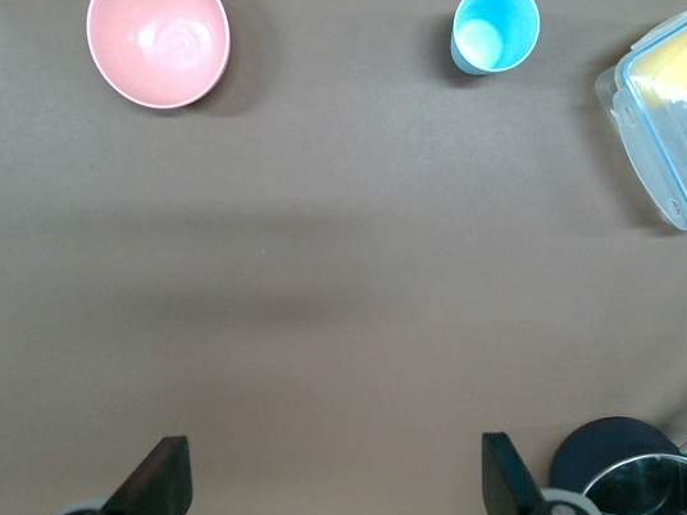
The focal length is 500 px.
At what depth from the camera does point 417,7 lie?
1.656 ft

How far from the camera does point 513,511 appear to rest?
0.370ft

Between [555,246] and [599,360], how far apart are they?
0.490 ft

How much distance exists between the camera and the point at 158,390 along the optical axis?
0.602 meters

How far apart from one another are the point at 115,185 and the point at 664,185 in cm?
56.9

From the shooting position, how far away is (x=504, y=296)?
1.824 feet

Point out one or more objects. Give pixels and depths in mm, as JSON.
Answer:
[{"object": "pot", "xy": [644, 495], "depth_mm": 565}]

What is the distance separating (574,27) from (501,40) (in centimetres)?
7.9

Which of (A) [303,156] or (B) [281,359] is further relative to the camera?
(B) [281,359]

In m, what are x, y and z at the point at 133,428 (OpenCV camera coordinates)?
(-0.254, 0.208, 0.613)

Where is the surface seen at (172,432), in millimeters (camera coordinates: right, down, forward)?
(-207, 213, 611)

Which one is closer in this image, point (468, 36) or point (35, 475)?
point (468, 36)

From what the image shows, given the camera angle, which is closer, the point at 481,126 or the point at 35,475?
the point at 481,126

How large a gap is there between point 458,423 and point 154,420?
0.367 meters

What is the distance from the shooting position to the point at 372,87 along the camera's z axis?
0.522m

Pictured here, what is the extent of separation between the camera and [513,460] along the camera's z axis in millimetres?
127

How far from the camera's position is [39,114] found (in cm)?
54.8

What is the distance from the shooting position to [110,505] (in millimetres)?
117
